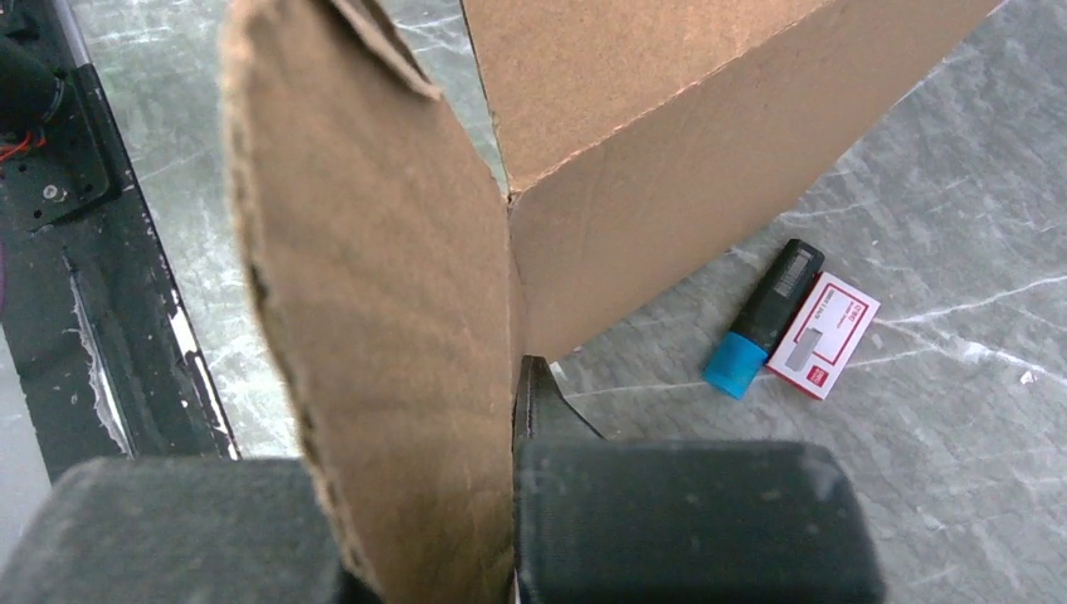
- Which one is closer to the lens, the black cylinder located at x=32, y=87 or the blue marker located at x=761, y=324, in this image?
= blue marker
